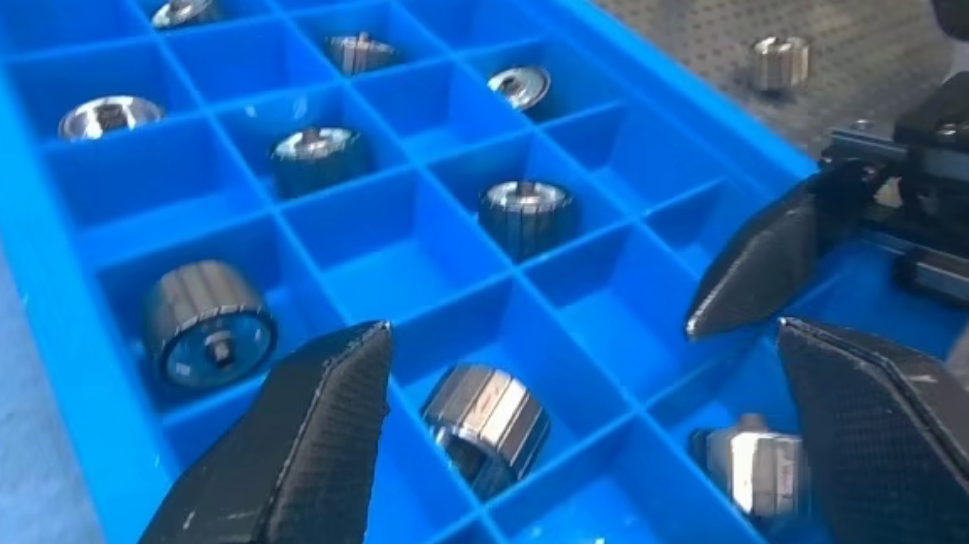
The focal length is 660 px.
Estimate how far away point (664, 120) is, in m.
0.265
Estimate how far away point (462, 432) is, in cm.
16.7
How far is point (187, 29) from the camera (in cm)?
26.2
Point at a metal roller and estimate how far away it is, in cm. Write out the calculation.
Position in the image: (212, 328)
Edge pixels: (147, 344), (263, 305)
Apparent size = sqrt((263 - 147)^2 + (344 - 305)^2) = 122 px
Actual size ≈ 3.1 cm
Depth = focal length * actual size / apparent size = 660 * 3.1 / 122 = 16.8 cm
